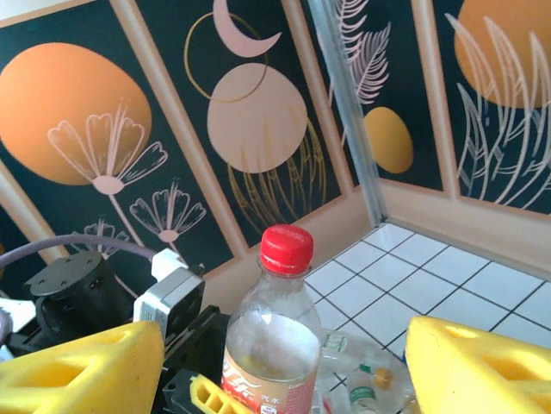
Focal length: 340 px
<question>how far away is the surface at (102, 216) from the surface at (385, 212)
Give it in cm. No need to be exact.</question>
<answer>75cm.</answer>
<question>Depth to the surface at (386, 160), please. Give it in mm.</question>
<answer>902mm.</answer>
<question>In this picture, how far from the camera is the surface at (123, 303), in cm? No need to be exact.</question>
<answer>30cm.</answer>
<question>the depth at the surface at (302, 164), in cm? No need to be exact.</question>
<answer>89cm.</answer>
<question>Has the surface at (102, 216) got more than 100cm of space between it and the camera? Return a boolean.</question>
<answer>False</answer>
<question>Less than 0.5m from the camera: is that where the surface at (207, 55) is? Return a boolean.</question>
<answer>False</answer>
